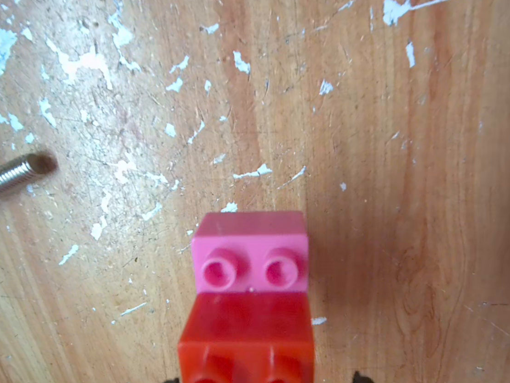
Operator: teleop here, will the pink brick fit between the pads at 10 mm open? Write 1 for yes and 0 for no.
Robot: 0
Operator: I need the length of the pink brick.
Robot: 32 mm
